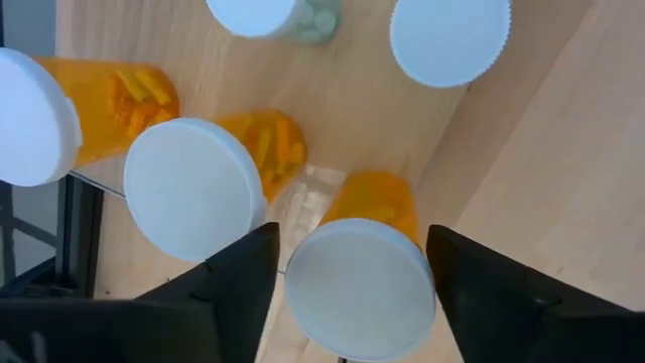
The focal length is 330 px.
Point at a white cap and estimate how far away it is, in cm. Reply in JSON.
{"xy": [359, 282], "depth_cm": 9.4}
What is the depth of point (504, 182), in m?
0.184
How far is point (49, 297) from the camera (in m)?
0.269
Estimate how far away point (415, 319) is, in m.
0.093
